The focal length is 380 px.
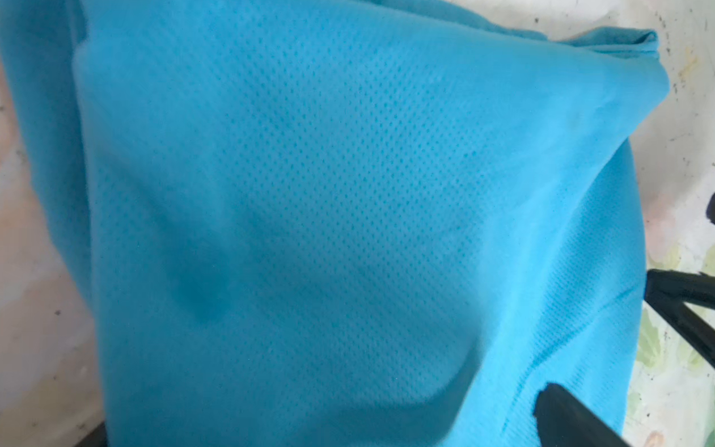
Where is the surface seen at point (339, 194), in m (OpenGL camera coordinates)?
(-0.004, 0.006, -0.084)

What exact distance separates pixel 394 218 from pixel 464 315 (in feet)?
0.112

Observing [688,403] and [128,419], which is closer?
[128,419]

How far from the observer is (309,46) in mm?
74

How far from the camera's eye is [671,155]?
0.224m

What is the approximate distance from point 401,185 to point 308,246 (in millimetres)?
25

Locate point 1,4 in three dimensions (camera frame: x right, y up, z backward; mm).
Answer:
(-66, 38, -67)

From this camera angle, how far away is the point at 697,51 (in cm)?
22.6

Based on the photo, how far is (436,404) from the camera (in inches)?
4.05

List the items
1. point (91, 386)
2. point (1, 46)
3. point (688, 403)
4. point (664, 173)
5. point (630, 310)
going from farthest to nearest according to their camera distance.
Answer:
point (688, 403) → point (664, 173) → point (630, 310) → point (91, 386) → point (1, 46)

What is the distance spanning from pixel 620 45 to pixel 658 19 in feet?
0.229

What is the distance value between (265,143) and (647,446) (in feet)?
1.006

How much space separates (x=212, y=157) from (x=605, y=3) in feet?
0.638

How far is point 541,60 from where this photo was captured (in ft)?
0.340

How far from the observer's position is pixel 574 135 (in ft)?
0.389

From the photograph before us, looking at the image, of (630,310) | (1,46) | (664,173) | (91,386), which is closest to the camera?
(1,46)

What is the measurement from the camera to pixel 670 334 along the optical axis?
25.4 centimetres

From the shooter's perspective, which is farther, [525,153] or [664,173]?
[664,173]

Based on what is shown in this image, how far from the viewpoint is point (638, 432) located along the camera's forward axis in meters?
0.247

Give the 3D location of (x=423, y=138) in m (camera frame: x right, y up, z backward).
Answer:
(0.015, 0.019, -0.088)

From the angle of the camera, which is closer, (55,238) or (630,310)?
(55,238)

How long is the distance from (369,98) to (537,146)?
5.5cm

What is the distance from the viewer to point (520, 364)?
0.136 m
